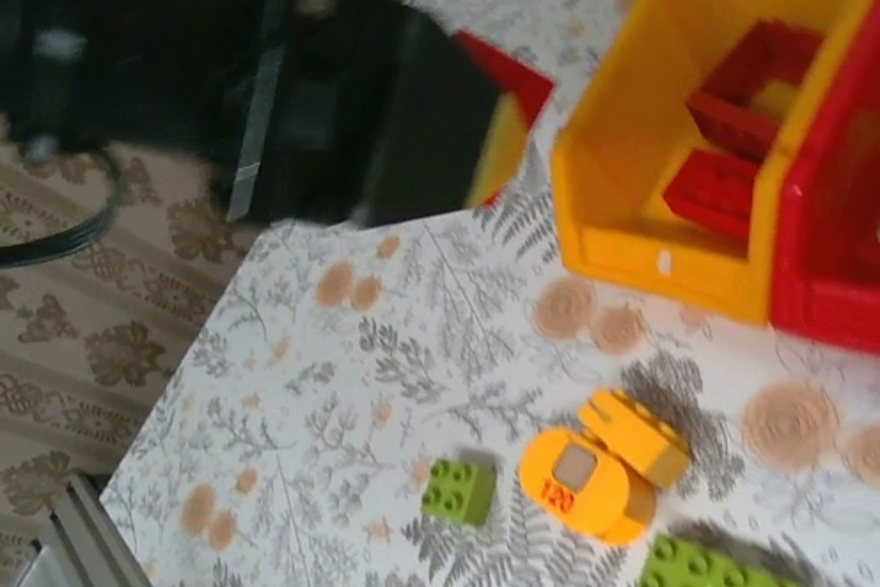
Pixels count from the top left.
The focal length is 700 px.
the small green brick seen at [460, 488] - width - 0.037 m
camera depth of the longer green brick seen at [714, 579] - 0.284 m
